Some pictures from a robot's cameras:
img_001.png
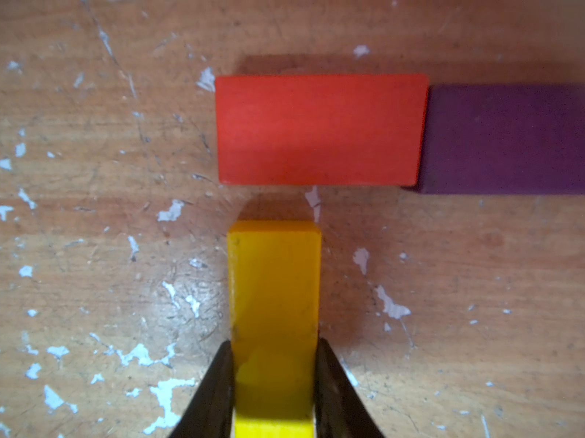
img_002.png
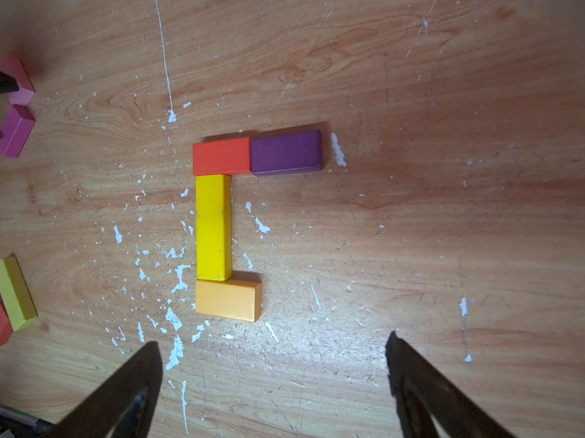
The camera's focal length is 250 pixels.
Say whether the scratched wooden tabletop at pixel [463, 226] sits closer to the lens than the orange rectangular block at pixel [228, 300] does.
Yes
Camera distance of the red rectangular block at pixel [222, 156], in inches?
8.5 in, roughly.
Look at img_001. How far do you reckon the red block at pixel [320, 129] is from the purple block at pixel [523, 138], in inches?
About 2.3 in.
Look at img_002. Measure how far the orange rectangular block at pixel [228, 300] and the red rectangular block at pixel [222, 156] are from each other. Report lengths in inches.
Straight line: 4.7 in.
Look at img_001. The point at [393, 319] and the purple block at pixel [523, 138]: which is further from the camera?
The point at [393, 319] is farther.
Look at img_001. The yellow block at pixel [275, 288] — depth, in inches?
About 3.1 in from the camera.
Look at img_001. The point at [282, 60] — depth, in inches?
That's 3.1 in.
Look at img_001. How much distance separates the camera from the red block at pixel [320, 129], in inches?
2.8 in or so.
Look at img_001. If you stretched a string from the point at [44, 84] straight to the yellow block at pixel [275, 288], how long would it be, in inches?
They're about 4.0 in apart.
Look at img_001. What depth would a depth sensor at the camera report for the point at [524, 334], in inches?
4.1 in.
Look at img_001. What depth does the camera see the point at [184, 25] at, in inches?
3.0 in from the camera.
